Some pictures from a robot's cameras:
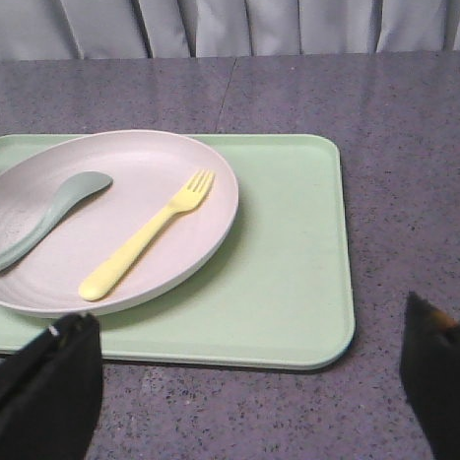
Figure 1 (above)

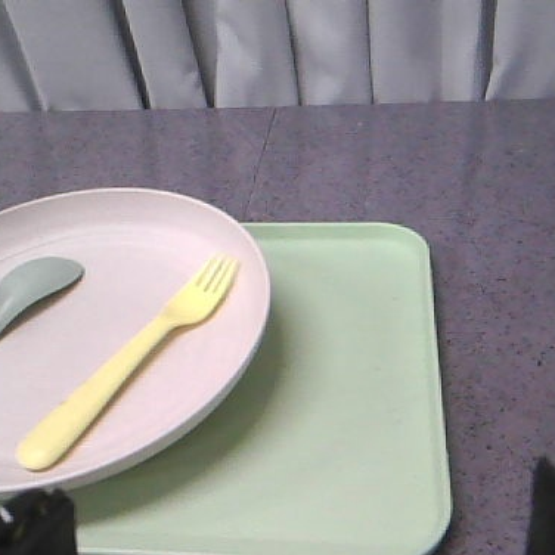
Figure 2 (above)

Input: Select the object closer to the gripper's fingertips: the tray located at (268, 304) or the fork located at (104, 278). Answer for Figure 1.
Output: The tray
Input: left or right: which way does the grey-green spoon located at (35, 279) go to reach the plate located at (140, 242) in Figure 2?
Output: Right
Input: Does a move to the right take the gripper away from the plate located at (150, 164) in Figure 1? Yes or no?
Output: Yes
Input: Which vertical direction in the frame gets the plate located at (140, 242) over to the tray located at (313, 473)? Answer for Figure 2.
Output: Down
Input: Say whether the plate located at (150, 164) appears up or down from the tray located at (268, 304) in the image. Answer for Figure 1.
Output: Up
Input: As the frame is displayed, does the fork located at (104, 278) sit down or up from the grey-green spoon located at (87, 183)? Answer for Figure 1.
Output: Down
